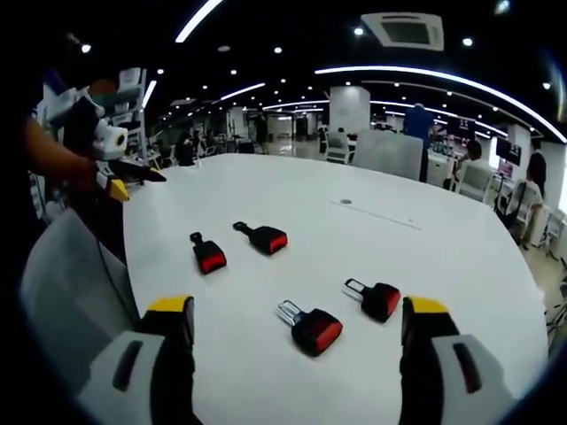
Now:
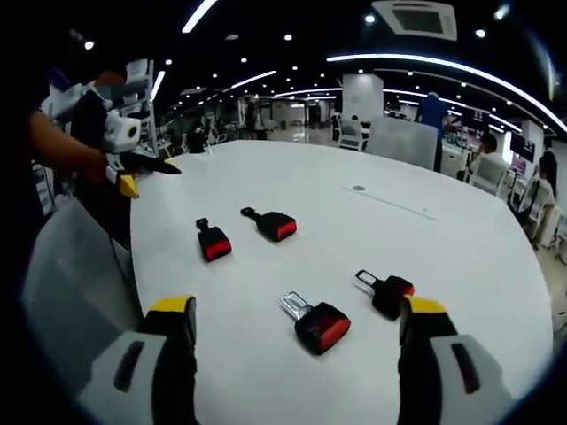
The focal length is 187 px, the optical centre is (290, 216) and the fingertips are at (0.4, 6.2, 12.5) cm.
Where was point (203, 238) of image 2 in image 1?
[198, 251]
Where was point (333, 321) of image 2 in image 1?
[327, 326]
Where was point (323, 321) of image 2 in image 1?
[318, 326]
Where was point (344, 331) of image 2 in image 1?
[337, 334]
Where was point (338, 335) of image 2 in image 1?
[332, 338]
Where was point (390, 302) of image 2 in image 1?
[378, 307]
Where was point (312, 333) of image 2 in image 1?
[308, 337]
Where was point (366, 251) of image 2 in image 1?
[354, 262]
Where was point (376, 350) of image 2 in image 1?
[368, 351]
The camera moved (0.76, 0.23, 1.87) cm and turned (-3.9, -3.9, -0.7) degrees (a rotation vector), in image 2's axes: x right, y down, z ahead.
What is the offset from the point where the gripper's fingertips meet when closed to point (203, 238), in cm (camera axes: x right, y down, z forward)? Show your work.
In image 1: (198, 251)
Lens distortion: too large to triangulate
Depth by eye ≈ 30.1 cm
Right of the camera ≈ -15.3 cm
Down from the camera ≈ 3.9 cm
Offset = (right, down, depth) − fingertips = (-15.3, 3.9, 30.1) − (0.4, 6.2, 12.5) = (-15.7, -2.3, 17.6) cm
Between the fingers? no
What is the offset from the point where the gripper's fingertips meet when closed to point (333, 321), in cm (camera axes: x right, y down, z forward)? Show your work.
In image 1: (327, 326)
Lens distortion: too large to triangulate
Depth by eye ≈ 16.8 cm
Right of the camera ≈ 4.4 cm
Down from the camera ≈ 10.9 cm
Offset = (right, down, depth) − fingertips = (4.4, 10.9, 16.8) − (0.4, 6.2, 12.5) = (4.0, 4.7, 4.3) cm
Between the fingers? no
